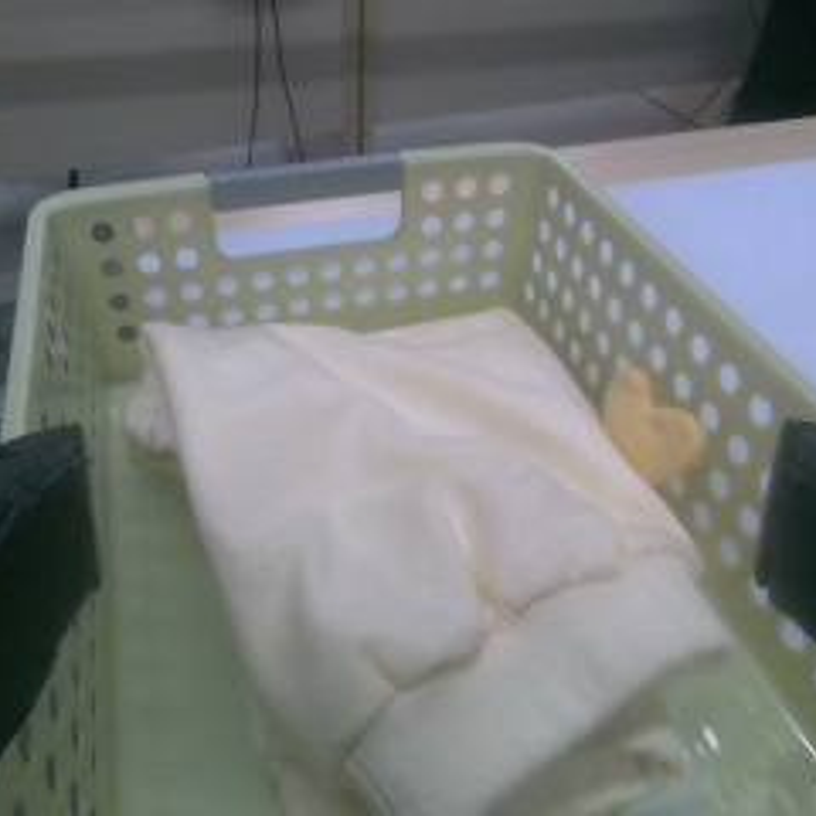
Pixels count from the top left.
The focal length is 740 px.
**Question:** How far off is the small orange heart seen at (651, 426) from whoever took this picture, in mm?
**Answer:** 238 mm

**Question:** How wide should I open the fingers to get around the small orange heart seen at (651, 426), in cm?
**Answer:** 2.1 cm

